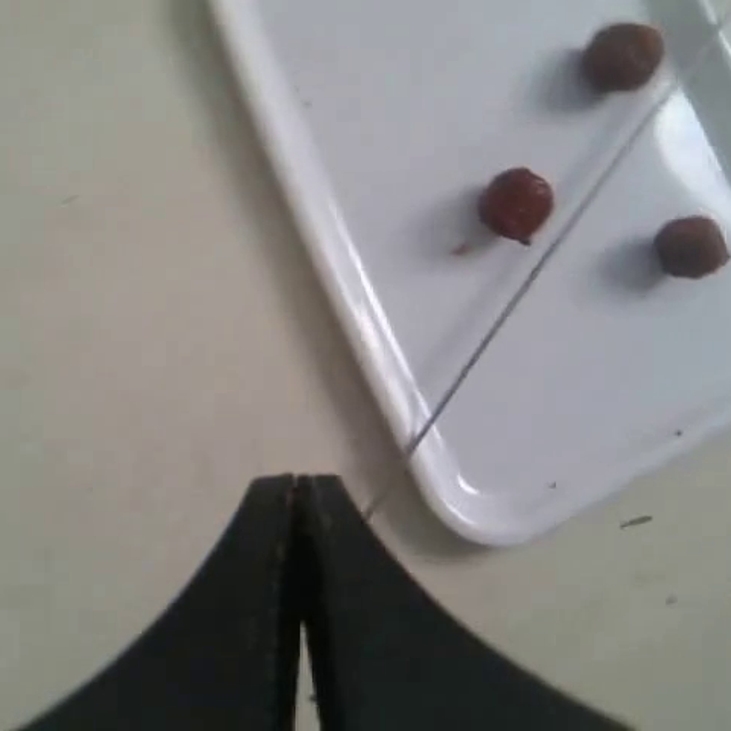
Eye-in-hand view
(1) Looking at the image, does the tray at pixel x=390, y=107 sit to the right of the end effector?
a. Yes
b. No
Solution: a
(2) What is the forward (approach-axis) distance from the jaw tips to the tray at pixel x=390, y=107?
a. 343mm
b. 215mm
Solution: b
